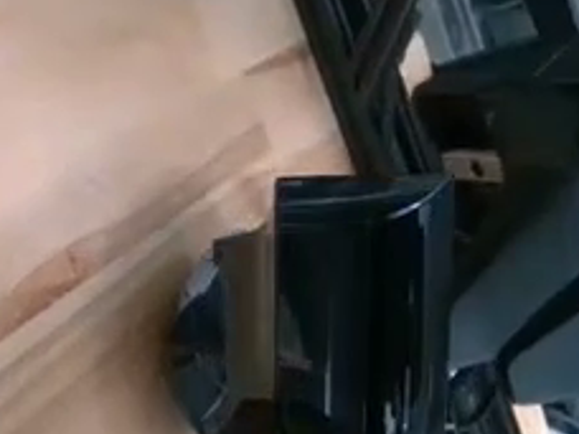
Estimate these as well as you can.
Input: Quick check: how far is pixel (516, 359) from pixel (105, 118), in millimetres? Format: JSON
Output: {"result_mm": 237}
Input: What is the distance between the camera and pixel (443, 105), in millimetres? Format: JSON
Output: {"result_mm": 260}
Input: Quick one: pixel (483, 125) nearer the lens than pixel (158, 1)? Format: JSON
Output: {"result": true}
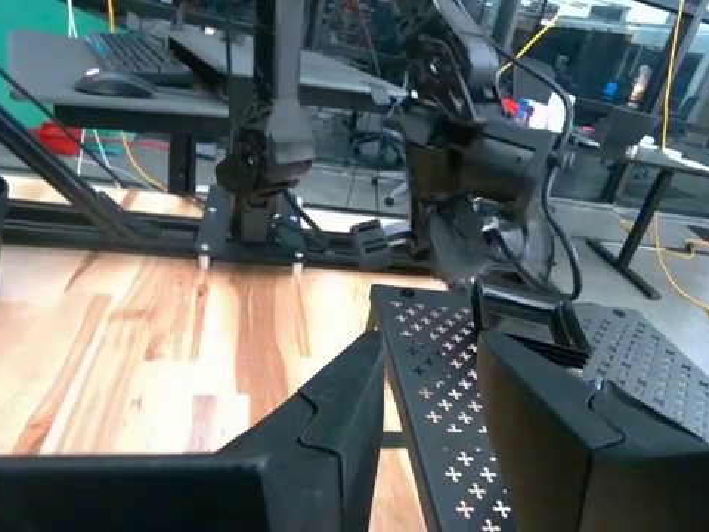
Input: Quick check: how far is pixel (582, 141) from pixel (115, 225), in millimetres? Format: JSON
Output: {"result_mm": 2377}
Input: What is the distance between the camera and pixel (115, 225), in millimetres? Format: JSON
Output: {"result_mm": 547}
Input: Quick one: pixel (582, 141) nearer the lens than pixel (553, 429)? Format: JSON
Output: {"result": false}
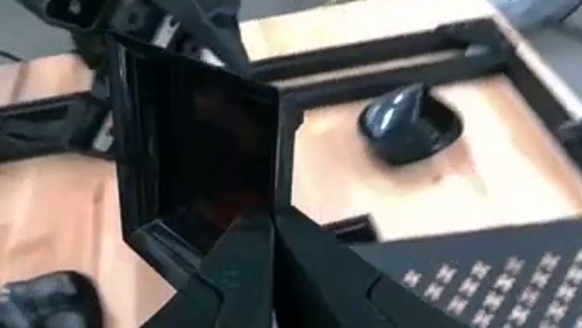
Input: Quick check: how far is pixel (16, 262) from pixel (160, 316), in millimetres? Format: JSON
Output: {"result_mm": 453}
Input: What is the distance between the camera and pixel (119, 323), in millimetres? Format: JSON
Output: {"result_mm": 409}
Input: Quick one: pixel (457, 315) nearer the lens than pixel (431, 41)? Format: JSON
Output: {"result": true}
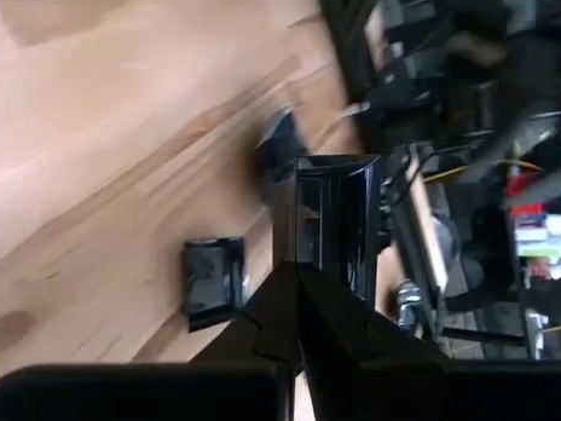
Input: Quick check: how far is pixel (201, 281) from pixel (163, 338), in millimetres? Format: JSON
Output: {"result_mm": 45}
Input: What is the distance between the camera and pixel (38, 353), in millimetres? Format: JSON
Output: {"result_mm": 196}
Input: Quick one: pixel (319, 271) nearer the lens than pixel (201, 281)? Format: JSON
Output: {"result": true}
